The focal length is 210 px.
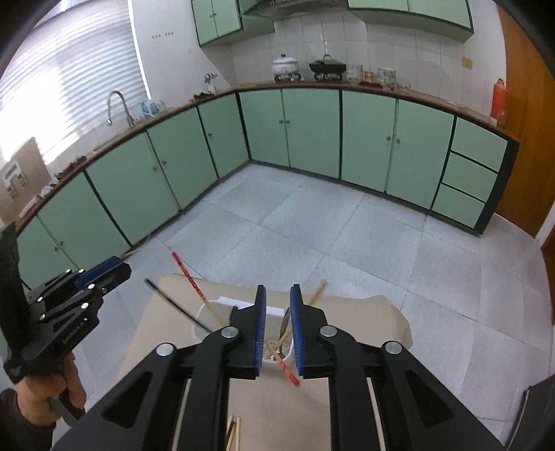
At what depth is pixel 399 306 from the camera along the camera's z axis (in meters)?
0.869

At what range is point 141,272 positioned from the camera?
3.981 ft

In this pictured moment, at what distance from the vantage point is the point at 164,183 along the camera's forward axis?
1.361m

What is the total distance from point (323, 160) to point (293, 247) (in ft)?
2.528

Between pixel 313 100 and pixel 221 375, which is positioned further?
pixel 313 100

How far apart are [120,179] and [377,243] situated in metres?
1.671

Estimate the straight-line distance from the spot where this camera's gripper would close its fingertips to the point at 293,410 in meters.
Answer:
0.305

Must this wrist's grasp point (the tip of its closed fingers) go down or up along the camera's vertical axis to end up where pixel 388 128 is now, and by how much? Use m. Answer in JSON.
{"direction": "up", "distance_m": 0.704}

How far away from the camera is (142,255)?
4.344ft

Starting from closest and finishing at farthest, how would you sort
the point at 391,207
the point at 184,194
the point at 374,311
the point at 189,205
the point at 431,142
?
the point at 374,311
the point at 431,142
the point at 391,207
the point at 184,194
the point at 189,205

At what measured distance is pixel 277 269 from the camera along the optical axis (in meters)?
1.131

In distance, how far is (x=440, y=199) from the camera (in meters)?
1.105

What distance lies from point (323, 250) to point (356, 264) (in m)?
0.203

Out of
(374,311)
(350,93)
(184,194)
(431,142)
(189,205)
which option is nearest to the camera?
(374,311)

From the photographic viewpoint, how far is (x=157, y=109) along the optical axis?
1.450 meters

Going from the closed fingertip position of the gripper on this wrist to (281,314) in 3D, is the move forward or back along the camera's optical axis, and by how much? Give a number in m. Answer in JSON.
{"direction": "forward", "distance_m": 0.166}

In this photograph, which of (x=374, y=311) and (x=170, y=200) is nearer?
(x=374, y=311)

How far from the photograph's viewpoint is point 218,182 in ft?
6.043

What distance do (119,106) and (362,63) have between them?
2042 mm

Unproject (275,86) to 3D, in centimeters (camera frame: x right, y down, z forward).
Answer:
(-1.5, -113.0, 131.8)

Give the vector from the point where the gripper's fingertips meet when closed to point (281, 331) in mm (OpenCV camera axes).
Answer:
(6, 103, 164)

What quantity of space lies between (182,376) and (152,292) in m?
1.286

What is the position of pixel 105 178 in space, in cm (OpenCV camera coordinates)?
(-108.8, -37.0, 99.0)

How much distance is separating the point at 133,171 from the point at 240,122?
42.02 inches

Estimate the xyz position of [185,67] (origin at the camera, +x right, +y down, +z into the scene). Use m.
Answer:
(-0.906, -1.675, 1.464)

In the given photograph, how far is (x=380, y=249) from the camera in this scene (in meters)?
1.129

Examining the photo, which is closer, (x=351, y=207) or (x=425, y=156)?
(x=425, y=156)
